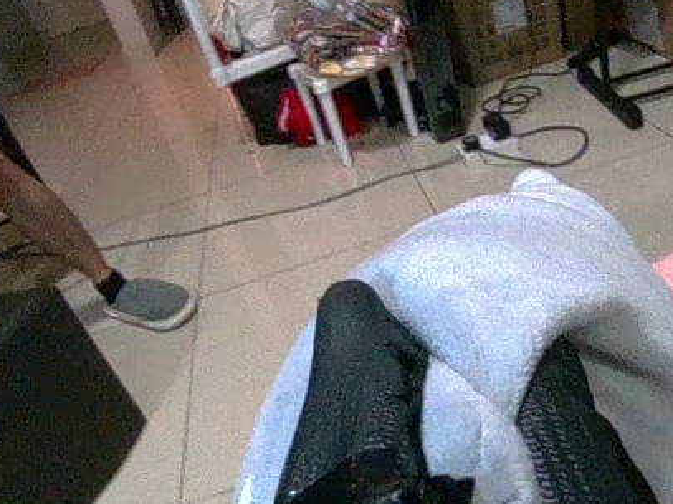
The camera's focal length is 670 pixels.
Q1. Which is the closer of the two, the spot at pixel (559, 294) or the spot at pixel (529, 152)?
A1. spot at pixel (559, 294)

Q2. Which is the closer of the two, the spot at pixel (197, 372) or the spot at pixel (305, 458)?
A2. spot at pixel (305, 458)

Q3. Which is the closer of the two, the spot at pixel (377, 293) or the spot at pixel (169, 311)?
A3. spot at pixel (377, 293)

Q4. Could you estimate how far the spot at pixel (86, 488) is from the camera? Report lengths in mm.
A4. 1074

